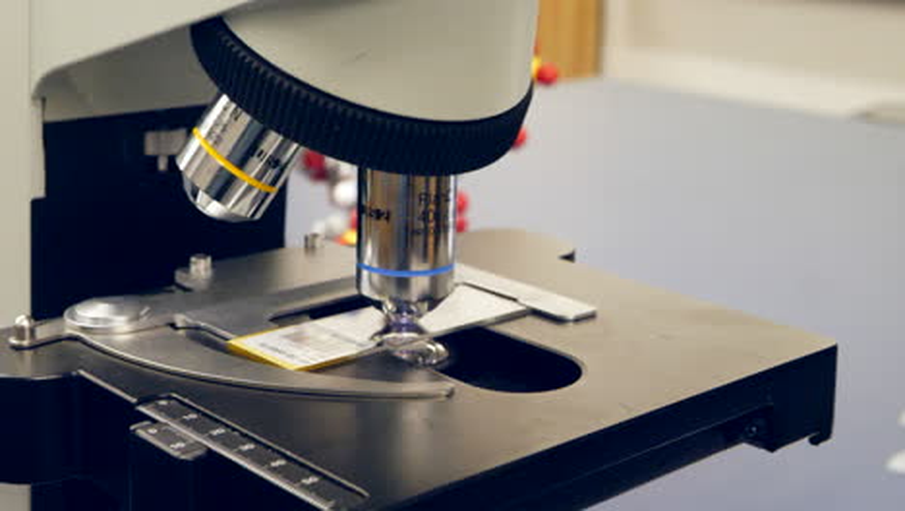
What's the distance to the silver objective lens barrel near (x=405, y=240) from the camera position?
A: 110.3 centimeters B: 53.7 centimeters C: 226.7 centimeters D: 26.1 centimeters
B
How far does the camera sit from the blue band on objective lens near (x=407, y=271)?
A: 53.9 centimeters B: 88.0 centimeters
A
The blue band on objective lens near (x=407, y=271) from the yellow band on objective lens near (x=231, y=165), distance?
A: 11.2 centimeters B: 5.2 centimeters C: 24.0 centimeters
B
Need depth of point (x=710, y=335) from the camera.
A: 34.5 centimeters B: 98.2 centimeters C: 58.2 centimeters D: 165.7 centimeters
C
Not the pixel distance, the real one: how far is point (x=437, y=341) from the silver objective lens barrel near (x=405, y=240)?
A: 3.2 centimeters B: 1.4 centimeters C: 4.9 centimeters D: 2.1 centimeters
C
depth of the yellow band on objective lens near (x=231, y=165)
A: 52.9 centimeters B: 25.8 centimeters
A
